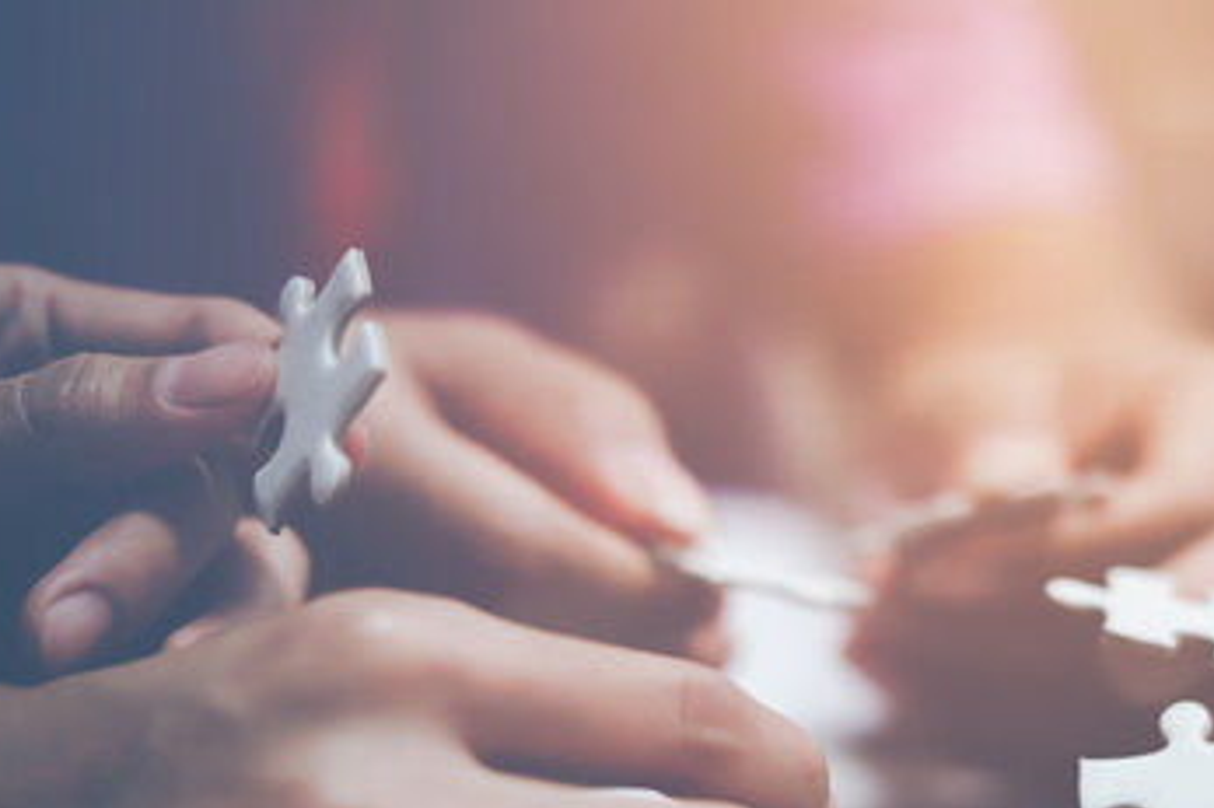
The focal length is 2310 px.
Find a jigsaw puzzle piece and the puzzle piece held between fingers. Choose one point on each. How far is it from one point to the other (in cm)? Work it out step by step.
Jigsaw puzzle piece: at (320, 390), depth ≈ 29.0 cm
Puzzle piece held between fingers: at (1194, 620), depth ≈ 33.6 cm
Difference across the image ≈ 11.9 cm
Depth difference = 33.6 - 29.0 = 4.6 cm
Straight-line distance = √(difference across the image² + depth difference²) = √(11.9² + 4.6²) = 12.8 cm
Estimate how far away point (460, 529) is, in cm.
35.3
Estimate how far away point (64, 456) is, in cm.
29.8
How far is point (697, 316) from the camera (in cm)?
49.8
